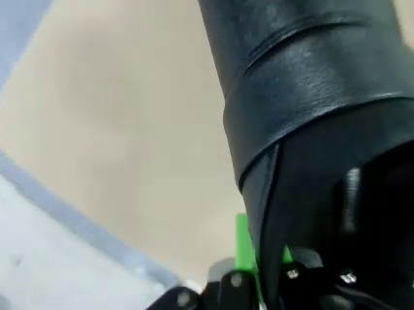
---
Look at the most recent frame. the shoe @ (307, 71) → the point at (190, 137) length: 27.2 centimetres.
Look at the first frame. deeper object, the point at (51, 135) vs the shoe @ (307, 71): The point at (51, 135).
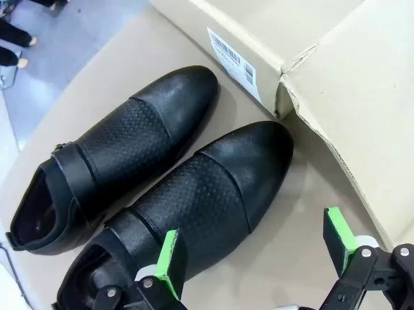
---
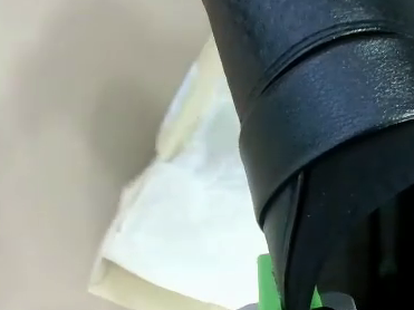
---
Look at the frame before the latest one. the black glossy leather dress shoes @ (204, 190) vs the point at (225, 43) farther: The black glossy leather dress shoes @ (204, 190).
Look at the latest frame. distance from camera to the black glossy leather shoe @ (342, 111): 8.5 centimetres.
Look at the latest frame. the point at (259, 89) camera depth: 10.3 centimetres.
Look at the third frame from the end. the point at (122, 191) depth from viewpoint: 38.1 centimetres.
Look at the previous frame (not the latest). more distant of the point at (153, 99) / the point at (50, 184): The point at (153, 99).
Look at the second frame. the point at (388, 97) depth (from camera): 13.3 centimetres.
